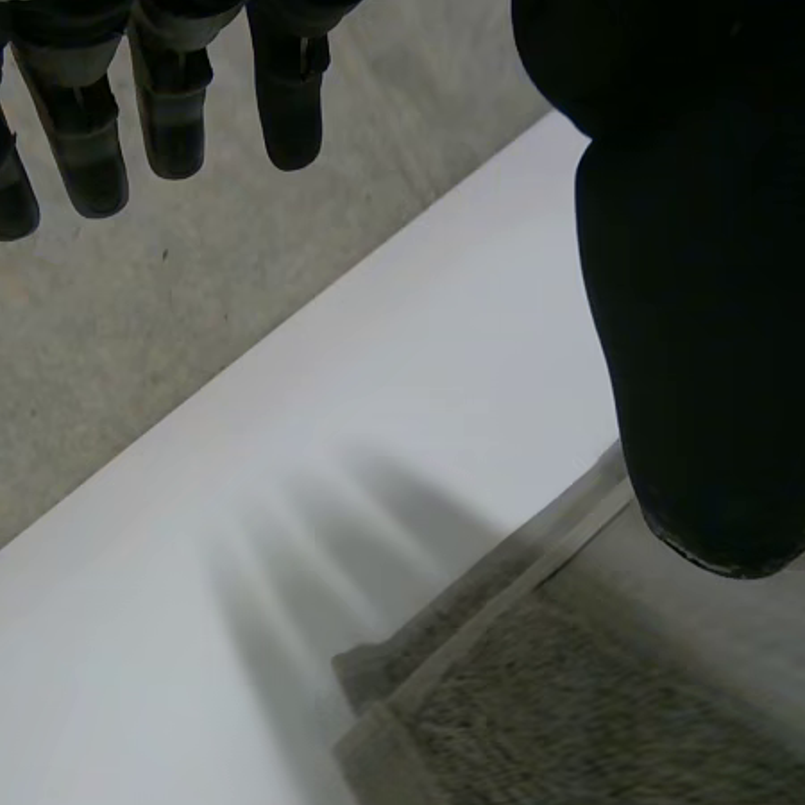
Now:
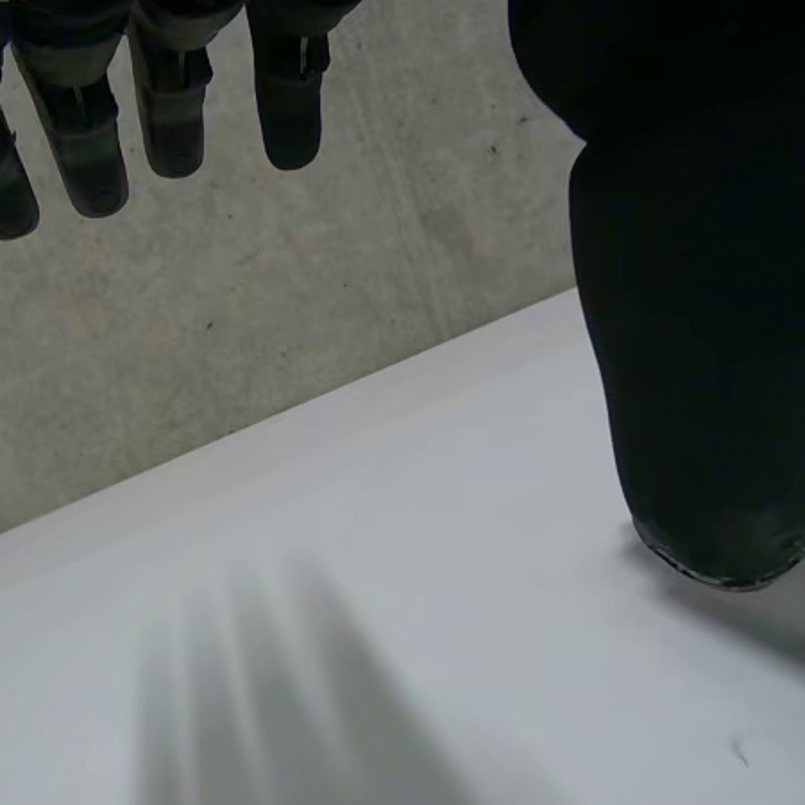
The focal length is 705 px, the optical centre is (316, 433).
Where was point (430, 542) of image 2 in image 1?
[530, 436]
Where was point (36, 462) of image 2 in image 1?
[17, 460]
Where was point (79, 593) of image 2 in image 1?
[112, 599]
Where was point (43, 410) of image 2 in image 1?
[6, 400]
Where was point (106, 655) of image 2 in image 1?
[170, 674]
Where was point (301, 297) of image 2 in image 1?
[259, 195]
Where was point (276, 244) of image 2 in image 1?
[214, 139]
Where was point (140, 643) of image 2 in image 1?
[206, 649]
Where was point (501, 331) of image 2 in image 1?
[494, 176]
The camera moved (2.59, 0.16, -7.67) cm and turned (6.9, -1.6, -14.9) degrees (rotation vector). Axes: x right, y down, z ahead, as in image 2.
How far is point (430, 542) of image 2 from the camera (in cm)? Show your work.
Same point in image 1: (530, 436)
Lens distortion: small
Corrected for the turn = (530, 436) rotated by (-6.9, 1.6, 14.9) degrees = (535, 580)
Parallax in x = 535 - 430 = 105 px
Pixels from centre = 535 - 316 = 219 px
Depth = (focal length * move right - pixels from centre * move ahead) / parallax = (705 * 2.59 - 219 * (-7.67)) / 105 = (1825.95 - (-1679.73)) / 105 = 3505.68 / 105 = 33.4 cm
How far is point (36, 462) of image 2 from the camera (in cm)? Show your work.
Same point in image 1: (17, 460)
Lens distortion: small
Corrected for the turn = (17, 460) rotated by (-6.9, 1.6, 14.9) degrees = (30, 469)
Parallax in y = 469 - 462 = 7 px, too small to triangulate
Depth by eye: about 63.0 cm
